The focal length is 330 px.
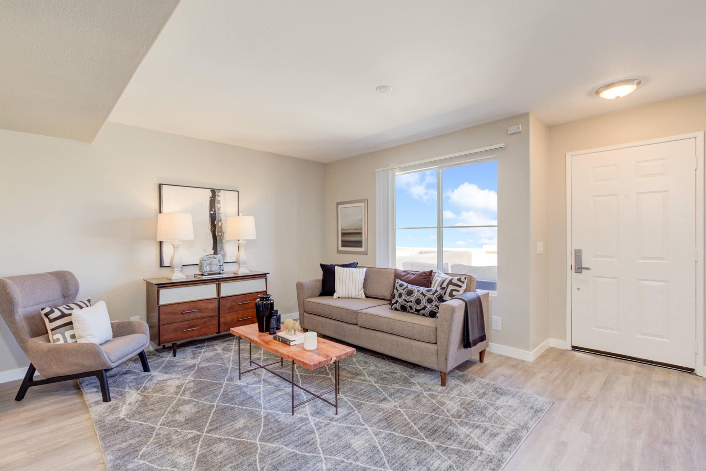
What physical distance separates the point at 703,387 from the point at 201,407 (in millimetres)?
3938

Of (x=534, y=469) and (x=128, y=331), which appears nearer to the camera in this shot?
(x=534, y=469)

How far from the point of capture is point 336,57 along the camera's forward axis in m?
2.29

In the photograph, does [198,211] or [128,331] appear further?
[198,211]

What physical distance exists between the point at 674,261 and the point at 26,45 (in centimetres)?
490

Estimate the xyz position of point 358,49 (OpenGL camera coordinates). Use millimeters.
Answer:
(35, 1220, -2201)

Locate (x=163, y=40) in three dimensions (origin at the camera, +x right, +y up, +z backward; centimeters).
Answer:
(-116, 120, -206)

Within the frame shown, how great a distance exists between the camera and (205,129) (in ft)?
12.5

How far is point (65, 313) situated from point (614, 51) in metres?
4.53

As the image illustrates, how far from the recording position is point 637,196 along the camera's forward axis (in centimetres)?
323

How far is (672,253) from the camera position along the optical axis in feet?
10.0

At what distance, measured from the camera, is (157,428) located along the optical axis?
7.12ft

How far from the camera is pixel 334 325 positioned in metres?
3.71

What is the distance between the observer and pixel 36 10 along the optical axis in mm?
1407

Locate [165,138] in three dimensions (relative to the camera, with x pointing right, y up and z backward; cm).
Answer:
(-218, 113, -390)

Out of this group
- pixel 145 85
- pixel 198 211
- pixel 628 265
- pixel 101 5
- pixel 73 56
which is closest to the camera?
pixel 101 5

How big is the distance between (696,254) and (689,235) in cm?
17

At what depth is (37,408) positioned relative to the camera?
2482 mm

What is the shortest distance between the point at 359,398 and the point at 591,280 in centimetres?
276

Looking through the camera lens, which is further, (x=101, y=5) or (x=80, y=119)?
(x=80, y=119)

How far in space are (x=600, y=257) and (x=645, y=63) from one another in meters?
1.86

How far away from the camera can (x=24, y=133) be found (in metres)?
3.09

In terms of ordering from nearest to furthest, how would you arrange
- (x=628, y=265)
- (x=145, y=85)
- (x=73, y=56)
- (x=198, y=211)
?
(x=73, y=56), (x=145, y=85), (x=628, y=265), (x=198, y=211)
